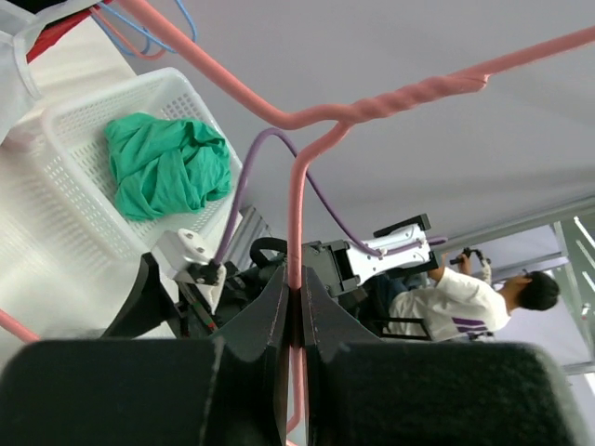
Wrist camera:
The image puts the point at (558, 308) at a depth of 328cm.
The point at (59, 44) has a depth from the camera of 61cm.
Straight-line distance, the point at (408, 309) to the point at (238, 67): 179cm.
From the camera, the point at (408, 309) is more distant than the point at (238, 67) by 139cm.
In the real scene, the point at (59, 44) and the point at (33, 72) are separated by 9cm, point to point.
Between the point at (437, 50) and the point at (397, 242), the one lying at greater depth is the point at (437, 50).
